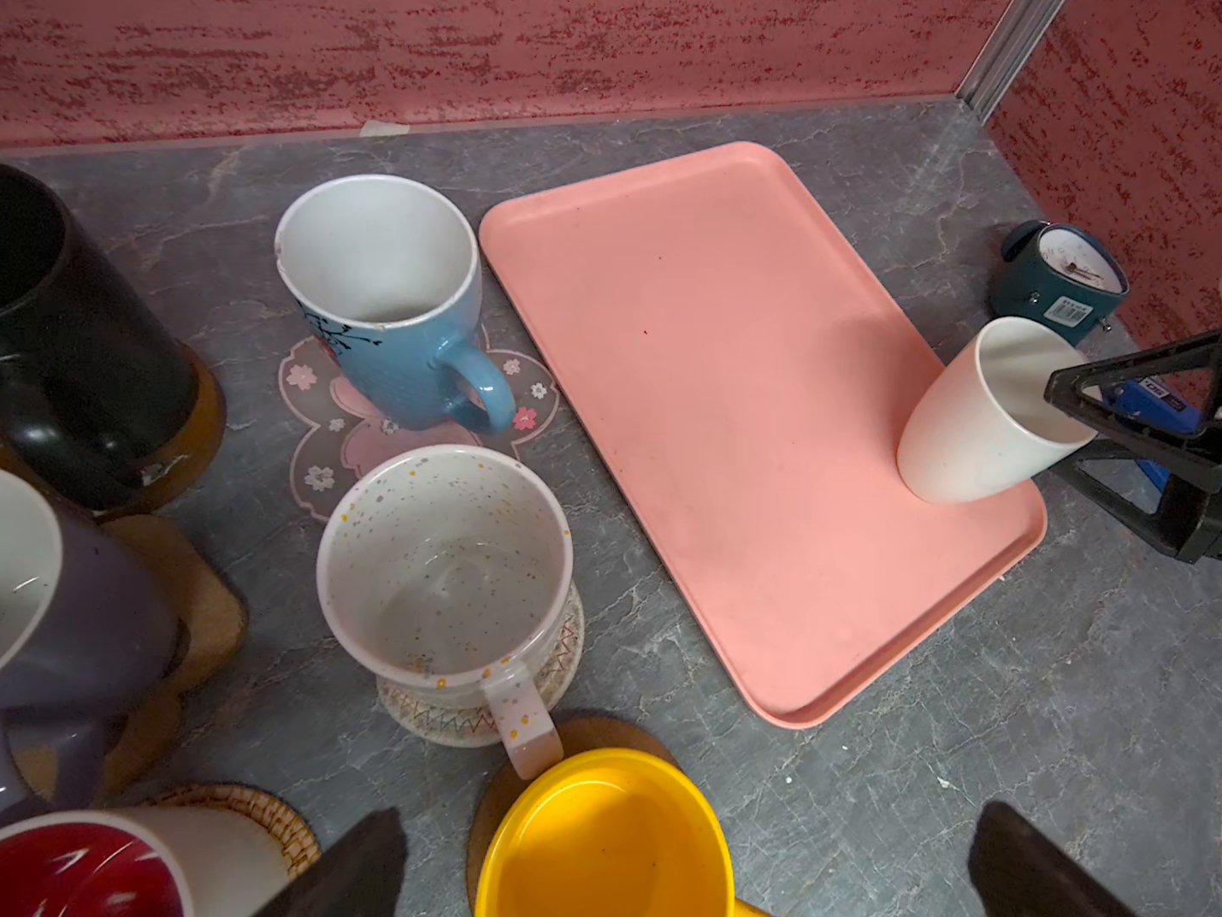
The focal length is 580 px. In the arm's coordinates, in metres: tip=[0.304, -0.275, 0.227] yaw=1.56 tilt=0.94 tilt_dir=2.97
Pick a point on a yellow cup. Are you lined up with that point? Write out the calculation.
Yellow cup: at (593, 888)
Going straight down, the gripper lands at: (588, 823)
Error right in the image ≈ 0.004 m
Error up in the image ≈ -0.024 m
Image right, in the arm's axes = (cos(yaw), sin(yaw)) = (cos(1.56), sin(1.56)) = (0.011, 1.000)
Image up, in the arm's axes = (-sin(yaw), cos(yaw)) = (-1.000, 0.011)
Move = error right × image right + error up × image up = 0.004 × (0.011, 1.000) + (-0.024) × (-1.000, 0.011) = (0.024, 0.004) m
Target = tip + move = (0.304, -0.275) + (0.024, 0.004) = (0.328, -0.271) m
Distance to move = √(0.024² + 0.004²) = 0.024 m
Lined up (within 0.02 m)? 0.024 ≥ 0.02, so no
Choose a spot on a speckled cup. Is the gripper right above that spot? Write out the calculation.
Speckled cup: at (443, 570)
Going straight down, the gripper lands at: (588, 823)
Error right in the image ≈ -0.081 m
Error up in the image ≈ 0.110 m
Image right, in the arm's axes = (cos(yaw), sin(yaw)) = (cos(1.56), sin(1.56)) = (0.011, 1.000)
Image up, in the arm's axes = (-sin(yaw), cos(yaw)) = (-1.000, 0.011)
Move = error right × image right + error up × image up = -0.081 × (0.011, 1.000) + 0.110 × (-1.000, 0.011) = (-0.111, -0.080) m
Target = tip + move = (0.304, -0.275) + (-0.111, -0.080) = (0.193, -0.355) m
Distance to move = √((-0.111)² + (-0.080)²) = 0.137 m
Lined up (within 0.02 m)? 0.137 ≥ 0.02, so no
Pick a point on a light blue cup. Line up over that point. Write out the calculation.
Light blue cup: at (389, 302)
Going straight down, the gripper lands at: (588, 823)
Error right in the image ≈ -0.126 m
Error up in the image ≈ 0.237 m
Image right, in the arm's axes = (cos(yaw), sin(yaw)) = (cos(1.56), sin(1.56)) = (0.011, 1.000)
Image up, in the arm's axes = (-sin(yaw), cos(yaw)) = (-1.000, 0.011)
Move = error right × image right + error up × image up = -0.126 × (0.011, 1.000) + 0.237 × (-1.000, 0.011) = (-0.238, -0.123) m
Target = tip + move = (0.304, -0.275) + (-0.238, -0.123) = (0.066, -0.398) m
Distance to move = √((-0.238)² + (-0.123)²) = 0.268 m
Already lined up (within 0.02 m)? 0.268 ≥ 0.02, so no
